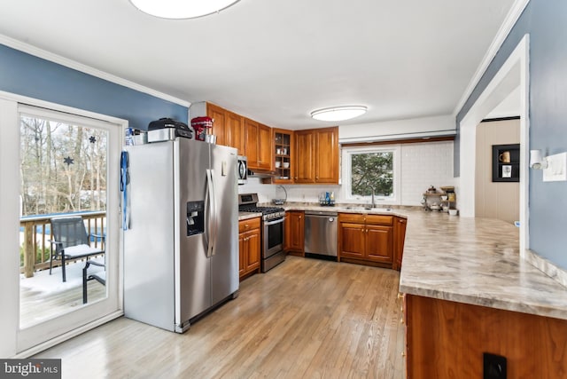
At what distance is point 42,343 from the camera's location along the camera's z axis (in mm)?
2119

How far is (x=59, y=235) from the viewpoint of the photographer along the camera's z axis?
2.40 metres

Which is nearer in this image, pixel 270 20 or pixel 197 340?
pixel 270 20

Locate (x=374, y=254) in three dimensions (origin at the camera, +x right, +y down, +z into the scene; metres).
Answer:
(1.43, 1.02, 4.21)

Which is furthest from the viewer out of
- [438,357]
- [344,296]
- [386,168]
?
[386,168]

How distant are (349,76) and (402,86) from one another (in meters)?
0.69

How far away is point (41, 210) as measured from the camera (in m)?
2.24

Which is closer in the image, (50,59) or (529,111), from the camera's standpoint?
(529,111)

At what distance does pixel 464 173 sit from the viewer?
11.1 ft

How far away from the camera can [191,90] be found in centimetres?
301

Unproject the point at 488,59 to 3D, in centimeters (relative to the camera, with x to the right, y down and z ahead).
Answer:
(166, -105, 217)

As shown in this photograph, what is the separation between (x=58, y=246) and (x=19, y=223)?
457mm

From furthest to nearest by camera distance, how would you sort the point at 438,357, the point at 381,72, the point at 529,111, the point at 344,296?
the point at 344,296
the point at 381,72
the point at 529,111
the point at 438,357

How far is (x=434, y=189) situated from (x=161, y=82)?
13.5 ft

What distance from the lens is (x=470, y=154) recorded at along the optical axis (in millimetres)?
3383

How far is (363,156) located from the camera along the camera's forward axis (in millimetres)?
5000

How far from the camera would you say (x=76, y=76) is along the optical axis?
7.61 ft

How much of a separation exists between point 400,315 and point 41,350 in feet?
10.2

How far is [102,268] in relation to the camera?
2684 millimetres

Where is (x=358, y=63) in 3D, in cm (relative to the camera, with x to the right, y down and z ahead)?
(65, -110, 233)

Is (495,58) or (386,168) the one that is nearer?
(495,58)

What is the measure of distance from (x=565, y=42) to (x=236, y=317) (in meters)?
2.91

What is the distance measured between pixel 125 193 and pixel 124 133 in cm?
62
